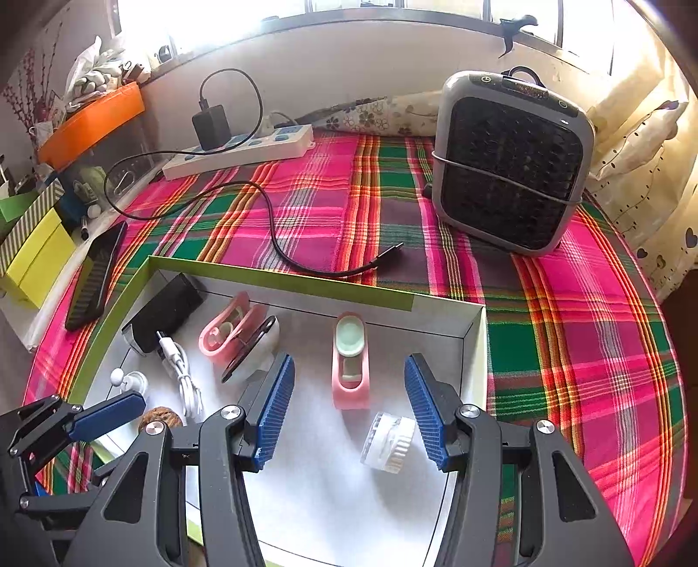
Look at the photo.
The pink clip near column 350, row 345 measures 17 mm across.
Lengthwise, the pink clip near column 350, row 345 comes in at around 50 mm.
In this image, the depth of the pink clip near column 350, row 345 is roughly 130 mm.
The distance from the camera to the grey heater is 132 mm.
